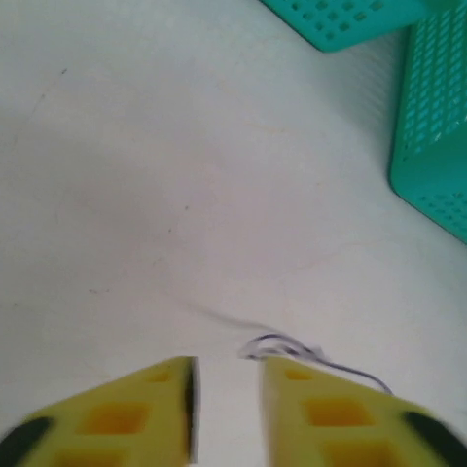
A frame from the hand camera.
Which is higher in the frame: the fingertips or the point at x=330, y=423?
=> The fingertips.
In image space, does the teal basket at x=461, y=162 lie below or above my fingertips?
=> Above.
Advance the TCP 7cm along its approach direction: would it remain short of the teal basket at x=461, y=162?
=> Yes.
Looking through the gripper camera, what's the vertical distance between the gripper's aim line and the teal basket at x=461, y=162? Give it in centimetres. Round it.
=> up by 1
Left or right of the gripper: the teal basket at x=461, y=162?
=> right
